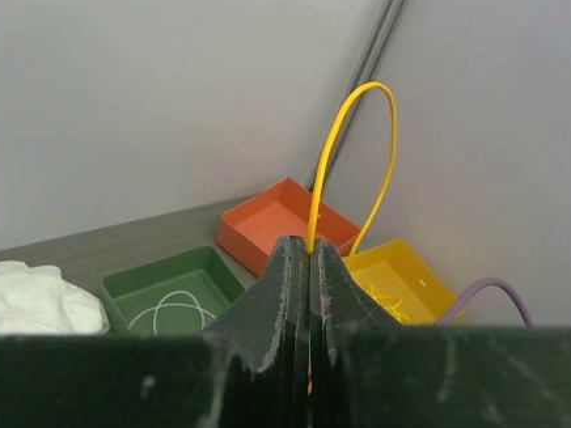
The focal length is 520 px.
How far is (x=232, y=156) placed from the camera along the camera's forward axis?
938mm

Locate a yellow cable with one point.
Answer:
(393,135)

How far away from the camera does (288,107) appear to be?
933 mm

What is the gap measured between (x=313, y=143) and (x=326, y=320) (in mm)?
985

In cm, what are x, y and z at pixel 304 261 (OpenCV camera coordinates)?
(0.4, 1.1, 11.8)

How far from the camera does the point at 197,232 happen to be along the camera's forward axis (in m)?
0.930

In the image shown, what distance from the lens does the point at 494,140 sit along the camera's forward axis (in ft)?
2.624

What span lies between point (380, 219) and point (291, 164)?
0.214 m

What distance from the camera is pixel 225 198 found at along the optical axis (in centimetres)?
101.5

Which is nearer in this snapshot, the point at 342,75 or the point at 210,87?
the point at 210,87

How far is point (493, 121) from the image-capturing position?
79.5 cm

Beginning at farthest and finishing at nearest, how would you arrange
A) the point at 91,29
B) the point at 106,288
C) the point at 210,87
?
1. the point at 210,87
2. the point at 106,288
3. the point at 91,29

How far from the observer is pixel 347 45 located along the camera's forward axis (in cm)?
90.7

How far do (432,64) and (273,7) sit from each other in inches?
11.64

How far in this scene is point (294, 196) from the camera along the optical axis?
1.025 m

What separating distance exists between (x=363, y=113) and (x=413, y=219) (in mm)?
231

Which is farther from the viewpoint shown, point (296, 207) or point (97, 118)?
point (296, 207)

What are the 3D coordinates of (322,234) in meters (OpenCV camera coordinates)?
(0.074, 0.040, 1.014)
